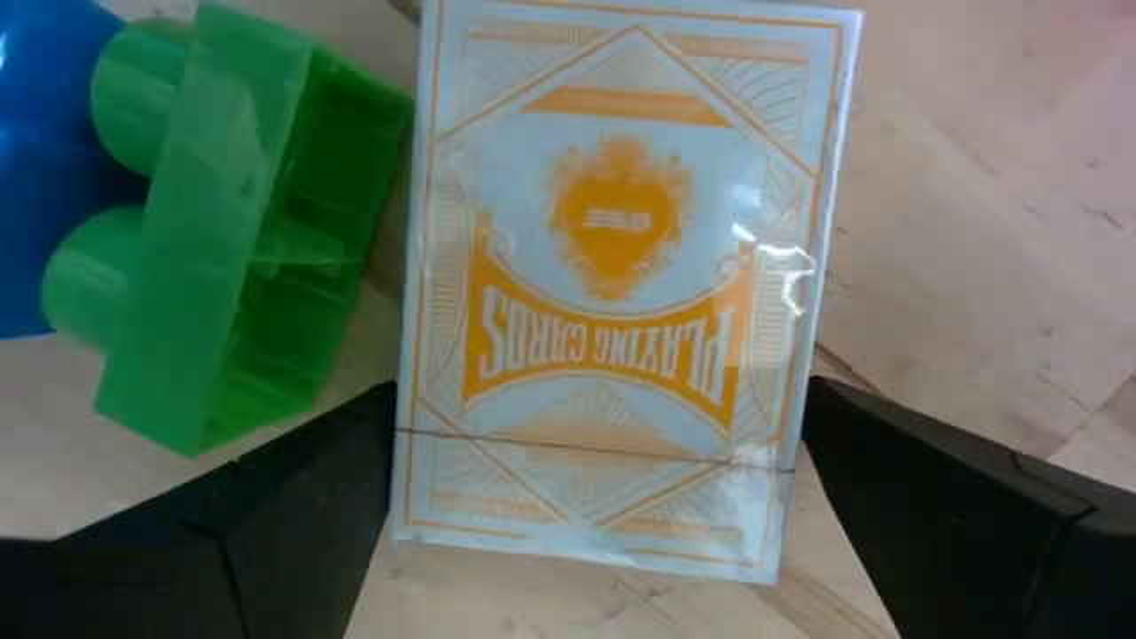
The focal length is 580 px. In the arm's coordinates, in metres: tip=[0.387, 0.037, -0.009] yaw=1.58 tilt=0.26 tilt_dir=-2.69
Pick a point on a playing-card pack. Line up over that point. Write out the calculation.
Playing-card pack: at (613, 293)
Where the gripper would land: (623, 414)
Error right in the picture ≈ -0.001 m
Error up in the picture ≈ 0.024 m
Picture right, in the arm's axes = (cos(yaw), sin(yaw)) = (cos(1.58), sin(1.58)) = (-0.009, 1.000)
Picture up, in the arm's axes = (-sin(yaw), cos(yaw)) = (-1.000, -0.009)
Move = error right · picture right + error up · picture up = -0.001 · (-0.009, 1.000) + 0.024 · (-1.000, -0.009) = (-0.024, -0.001) m
Goal = tip + move = (0.387, 0.037) + (-0.024, -0.001) = (0.363, 0.036) m
Length of the move = √((-0.024)² + (-0.001)²) = 0.024 m
Lined up before the move (within 0.02 m)? 0.024 ≥ 0.02, so no
